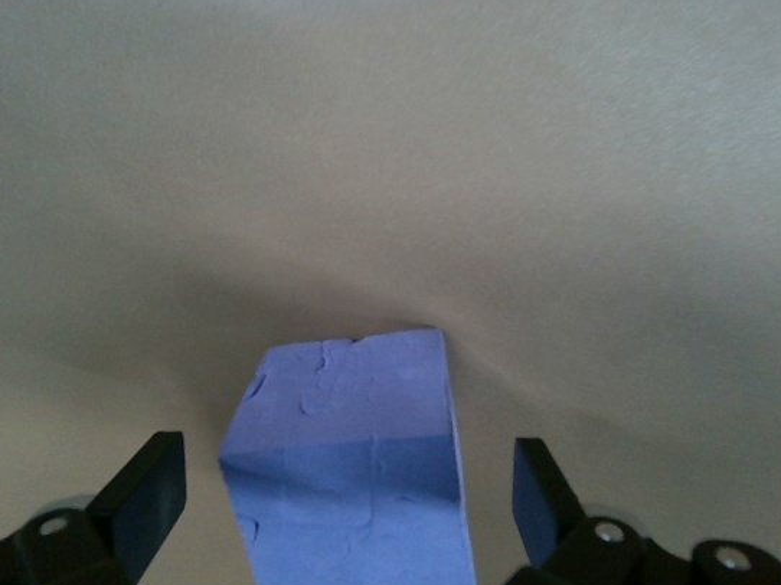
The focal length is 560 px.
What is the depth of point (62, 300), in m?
0.190
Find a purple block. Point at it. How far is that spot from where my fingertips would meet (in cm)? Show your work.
Where the fingertips would meet: at (349, 465), depth ≈ 16.4 cm
Purple block: at (340, 453), depth ≈ 13.4 cm
Ahead = object depth − fingertip depth = 13.4 − 16.4 = -3.0 cm
Right of the fingertips ≈ 0.0 cm
Down from the fingertips ≈ -1.4 cm
Straight-line distance = √(ahead² + right² + down²) = √((-3.0)² + 0.0² + (-1.4)²) = 3.3 cm
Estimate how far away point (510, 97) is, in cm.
16.3
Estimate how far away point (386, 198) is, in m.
0.174
